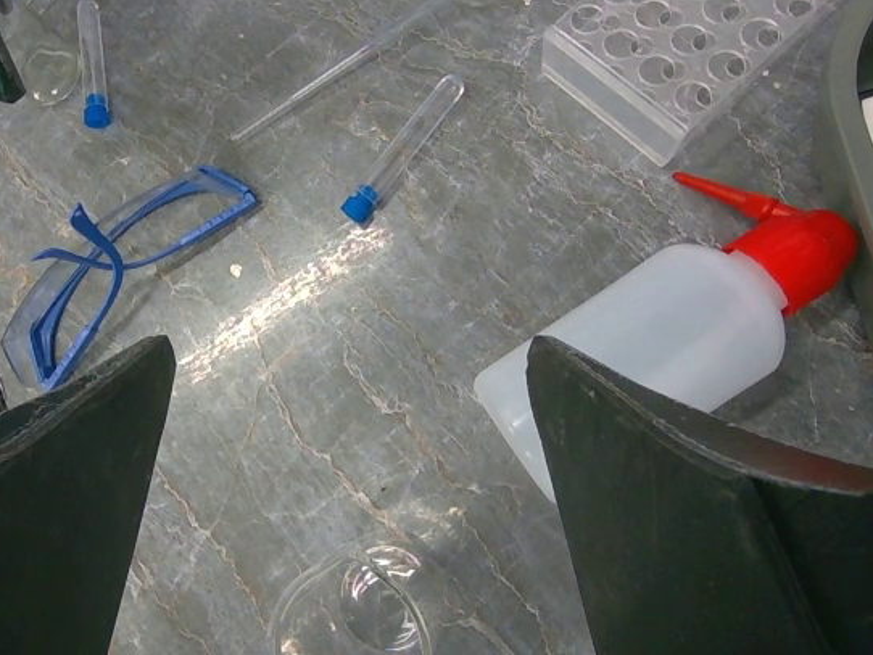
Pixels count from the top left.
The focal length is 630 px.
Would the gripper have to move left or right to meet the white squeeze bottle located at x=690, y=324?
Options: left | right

right

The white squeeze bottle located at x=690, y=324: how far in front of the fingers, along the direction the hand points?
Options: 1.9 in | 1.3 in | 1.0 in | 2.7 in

1.9 in

